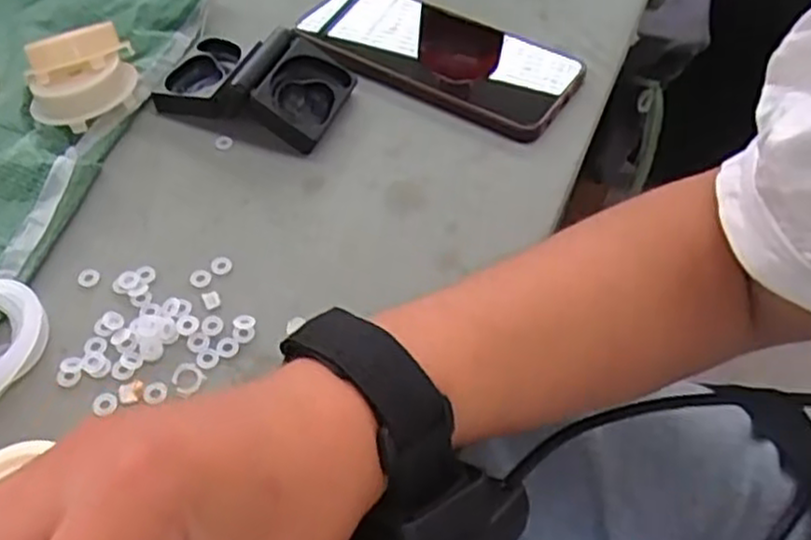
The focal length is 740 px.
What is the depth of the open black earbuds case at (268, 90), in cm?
40.9
